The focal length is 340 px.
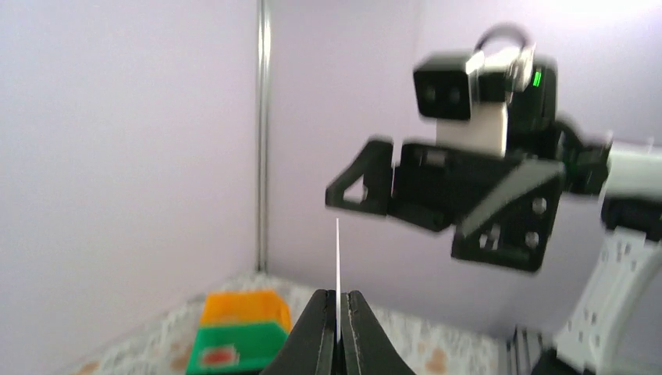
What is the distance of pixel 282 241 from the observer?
3.398 ft

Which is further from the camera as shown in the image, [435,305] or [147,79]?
[435,305]

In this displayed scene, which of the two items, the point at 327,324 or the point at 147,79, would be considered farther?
the point at 147,79

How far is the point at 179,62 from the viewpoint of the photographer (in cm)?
72.3

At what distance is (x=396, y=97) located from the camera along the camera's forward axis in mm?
821

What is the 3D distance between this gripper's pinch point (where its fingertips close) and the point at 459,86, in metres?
0.181

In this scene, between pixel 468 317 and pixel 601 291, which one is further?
pixel 468 317

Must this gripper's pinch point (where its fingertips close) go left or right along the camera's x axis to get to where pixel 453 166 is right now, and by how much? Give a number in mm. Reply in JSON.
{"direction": "right", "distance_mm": 85}

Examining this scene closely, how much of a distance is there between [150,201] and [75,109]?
0.733ft

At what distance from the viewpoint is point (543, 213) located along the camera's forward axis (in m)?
0.194

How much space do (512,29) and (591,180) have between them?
0.516 meters

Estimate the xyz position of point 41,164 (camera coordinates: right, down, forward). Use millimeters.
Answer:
(-458, -35, 526)

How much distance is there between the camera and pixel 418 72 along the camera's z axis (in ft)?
0.775

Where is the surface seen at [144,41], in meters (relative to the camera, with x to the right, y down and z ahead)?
(-0.364, -0.281, 0.647)

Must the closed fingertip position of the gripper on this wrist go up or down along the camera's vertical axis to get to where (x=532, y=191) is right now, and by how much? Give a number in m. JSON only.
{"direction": "up", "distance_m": 0.032}

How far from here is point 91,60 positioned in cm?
56.9

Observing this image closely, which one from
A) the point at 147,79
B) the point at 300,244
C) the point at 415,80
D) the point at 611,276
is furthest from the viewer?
the point at 300,244

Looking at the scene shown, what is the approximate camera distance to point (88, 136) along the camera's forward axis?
581 mm

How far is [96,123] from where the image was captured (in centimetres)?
58.9

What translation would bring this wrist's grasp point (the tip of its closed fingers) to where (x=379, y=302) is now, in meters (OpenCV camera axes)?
(0.127, 0.281, 0.822)

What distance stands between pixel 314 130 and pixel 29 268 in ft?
2.148

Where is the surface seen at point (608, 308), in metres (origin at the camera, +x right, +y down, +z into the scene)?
(0.359, 0.158, 0.434)

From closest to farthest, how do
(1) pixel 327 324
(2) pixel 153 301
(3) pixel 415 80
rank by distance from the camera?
(1) pixel 327 324 → (3) pixel 415 80 → (2) pixel 153 301

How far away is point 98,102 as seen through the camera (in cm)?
58.8

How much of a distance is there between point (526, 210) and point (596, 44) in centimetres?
65.1

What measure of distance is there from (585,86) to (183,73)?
0.827 meters

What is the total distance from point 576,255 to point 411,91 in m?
0.507
